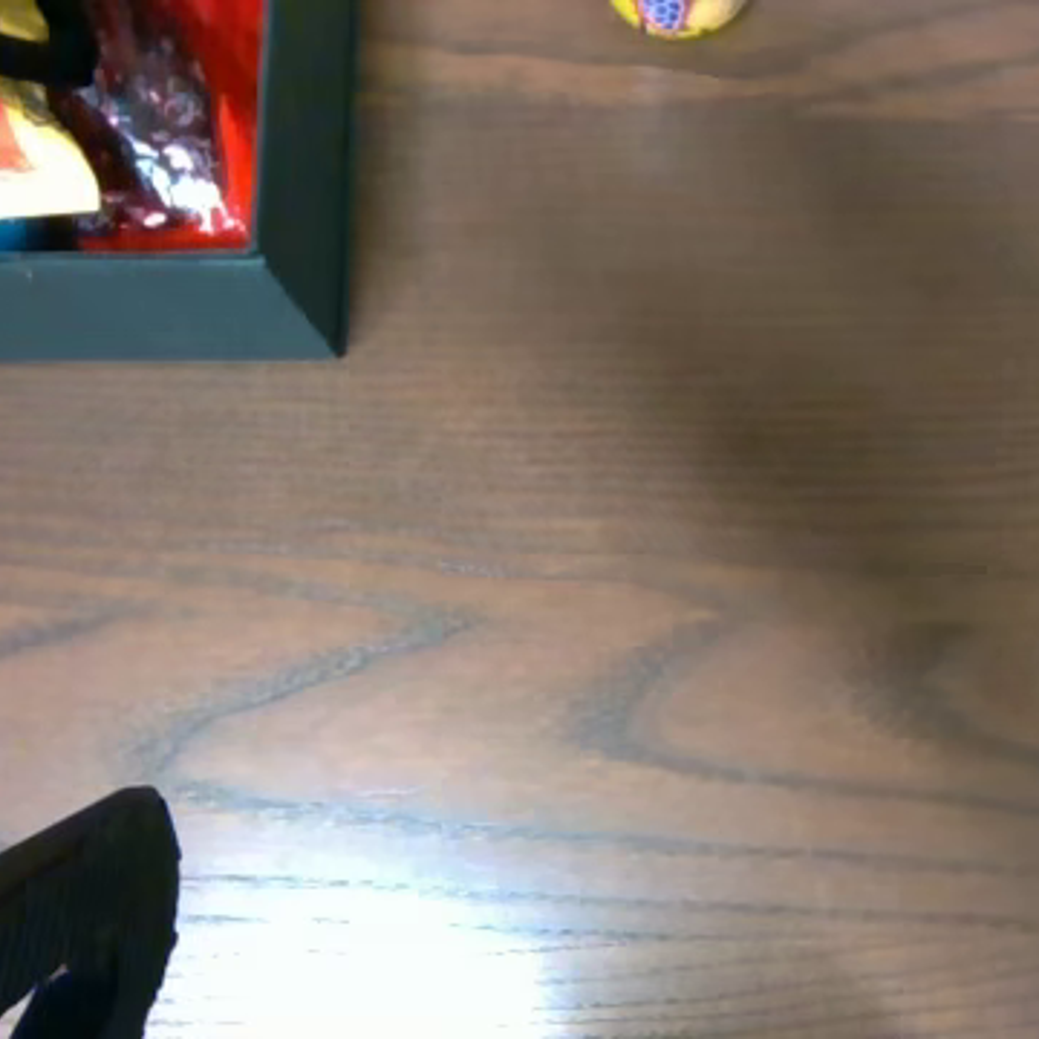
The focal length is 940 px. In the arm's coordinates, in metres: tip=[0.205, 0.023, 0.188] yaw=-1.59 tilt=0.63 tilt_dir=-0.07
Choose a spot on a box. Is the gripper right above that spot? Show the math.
Box: pixel (12, 304)
Where the gripper would land: (593, 758)
Error right in the image ≈ -0.160 m
Error up in the image ≈ 0.122 m
Image right, in the arm's axes = (cos(yaw), sin(yaw)) = (cos(-1.59), sin(-1.59)) = (-0.019, -1.000)
Image up, in the arm's axes = (-sin(yaw), cos(yaw)) = (1.000, -0.019)
Move = error right * image right + error up * image up = -0.160 * (-0.019, -1.000) + 0.122 * (1.000, -0.019) = (0.125, 0.158) m
Goal = tip + move = (0.205, 0.023) + (0.125, 0.158) = (0.330, 0.181) m
Distance to move = sqrt(0.125^2 + 0.158^2) = 0.201 m
Lined up (within 0.02 m)? 0.201 >= 0.02, so no
